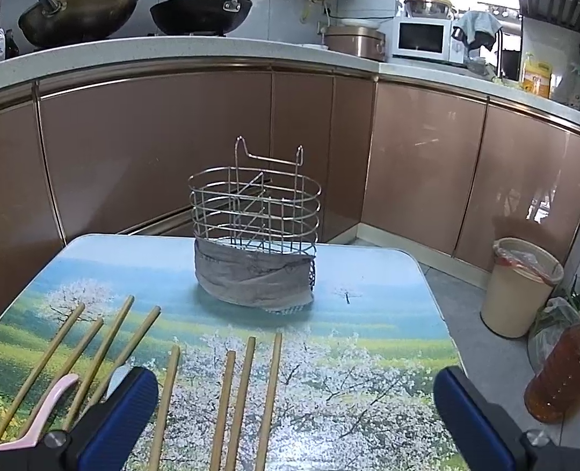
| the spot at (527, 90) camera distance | 112.4 cm |
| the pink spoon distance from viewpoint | 20.6 cm |
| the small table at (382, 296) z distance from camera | 40.3 cm |
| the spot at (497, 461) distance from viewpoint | 5.5 cm |
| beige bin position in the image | (524, 285) |
